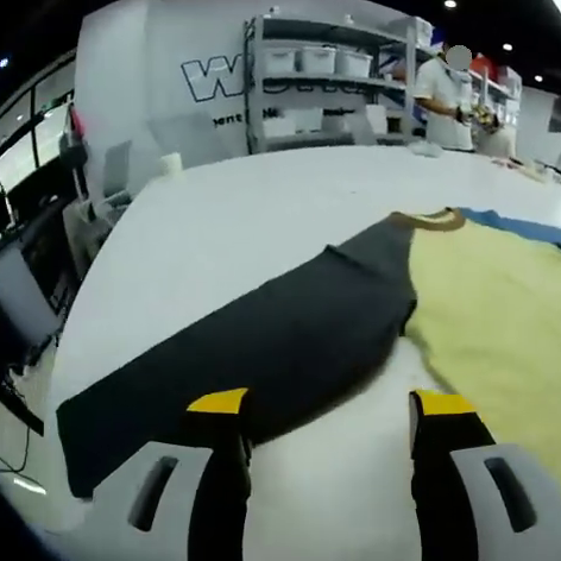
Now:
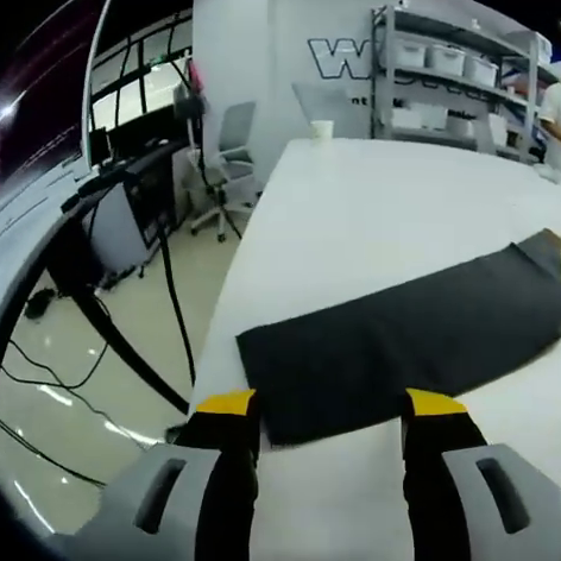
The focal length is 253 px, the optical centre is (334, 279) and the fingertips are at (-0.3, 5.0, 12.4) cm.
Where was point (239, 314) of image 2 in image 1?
[66, 380]
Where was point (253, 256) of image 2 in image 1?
[86, 312]
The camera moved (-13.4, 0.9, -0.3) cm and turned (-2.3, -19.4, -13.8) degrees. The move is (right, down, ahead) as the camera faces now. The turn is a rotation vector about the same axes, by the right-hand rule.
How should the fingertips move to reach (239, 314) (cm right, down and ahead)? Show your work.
In image 1: (66, 380)
Lens distortion: too large to triangulate
Estimated depth ≈ 19.7 cm
Right of the camera ≈ -7.8 cm
Down from the camera ≈ 2.8 cm
From the fingertips = (right, down, depth) - fingertips = (-7.8, 2.8, 19.7) - (-0.3, 5.0, 12.4) = (-7.5, -2.2, 7.3) cm
Is that point where the fingertips would close? no
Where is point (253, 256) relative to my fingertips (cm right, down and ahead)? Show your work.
In image 1: (86, 312)
Lens distortion: too large to triangulate
Estimated depth ≈ 25.9 cm
Right of the camera ≈ -8.6 cm
Down from the camera ≈ -2.5 cm
From the fingertips = (right, down, depth) - fingertips = (-8.6, -2.5, 25.9) - (-0.3, 5.0, 12.4) = (-8.3, -7.5, 13.5) cm
Is that point where the fingertips would close? no
